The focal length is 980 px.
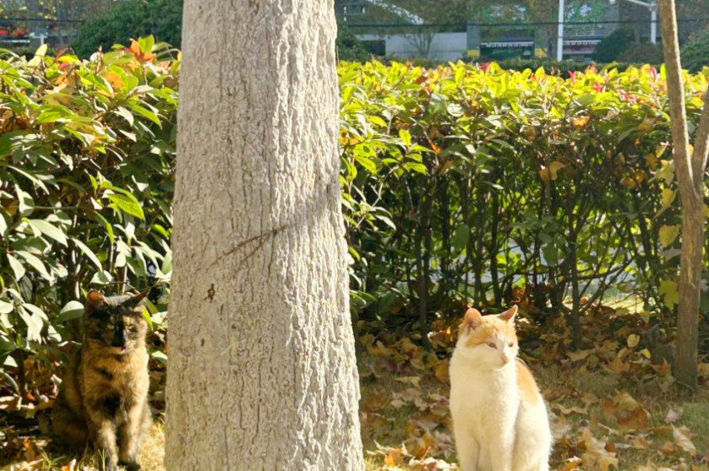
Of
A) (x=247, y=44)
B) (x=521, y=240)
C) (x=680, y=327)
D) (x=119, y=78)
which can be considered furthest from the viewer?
(x=521, y=240)

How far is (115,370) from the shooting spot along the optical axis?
4045 mm

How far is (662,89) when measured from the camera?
5.97 m

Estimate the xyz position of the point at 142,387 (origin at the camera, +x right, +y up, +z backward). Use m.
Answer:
(-0.90, -0.65, -4.19)

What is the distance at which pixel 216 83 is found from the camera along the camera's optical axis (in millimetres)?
2585

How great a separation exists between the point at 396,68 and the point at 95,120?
8.84ft

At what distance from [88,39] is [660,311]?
68.6 ft

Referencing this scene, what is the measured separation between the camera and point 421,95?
5638 mm

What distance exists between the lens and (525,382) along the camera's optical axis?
13.9 feet

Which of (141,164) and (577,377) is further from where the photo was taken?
(577,377)

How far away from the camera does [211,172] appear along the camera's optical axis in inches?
102

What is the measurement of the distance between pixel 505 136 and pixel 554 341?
56.8 inches

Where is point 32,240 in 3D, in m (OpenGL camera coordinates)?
(-1.15, -0.02, -3.49)

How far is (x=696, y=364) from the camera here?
18.0ft

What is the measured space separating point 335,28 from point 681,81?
2.74 m

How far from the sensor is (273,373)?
101 inches

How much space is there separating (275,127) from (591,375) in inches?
153

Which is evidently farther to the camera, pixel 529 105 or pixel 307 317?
pixel 529 105

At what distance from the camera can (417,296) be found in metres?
6.51

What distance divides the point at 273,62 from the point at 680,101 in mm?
3010

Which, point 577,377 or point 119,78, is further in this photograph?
point 577,377

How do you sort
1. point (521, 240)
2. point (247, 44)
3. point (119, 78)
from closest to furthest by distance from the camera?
point (247, 44), point (119, 78), point (521, 240)

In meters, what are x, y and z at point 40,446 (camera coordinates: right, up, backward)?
(-1.36, -0.92, -4.26)
